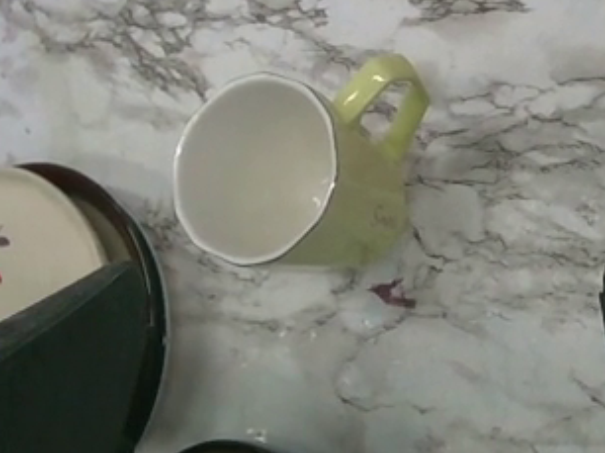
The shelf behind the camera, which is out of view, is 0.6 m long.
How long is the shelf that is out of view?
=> 0.6 m
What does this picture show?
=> A yellow-green mug with a white inside sits on a white and grey marbled surface, with a dark-rimmed round dish and a dark gripper part at the left.
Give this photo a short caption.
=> Mug on a marbled surface
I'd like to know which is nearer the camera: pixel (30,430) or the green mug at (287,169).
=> Pixel (30,430), by the look of it.
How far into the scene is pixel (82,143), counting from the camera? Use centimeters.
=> Somewhere near 54.0 centimetres.
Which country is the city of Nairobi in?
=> Kenya
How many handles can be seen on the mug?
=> One handle can be seen on the mug.
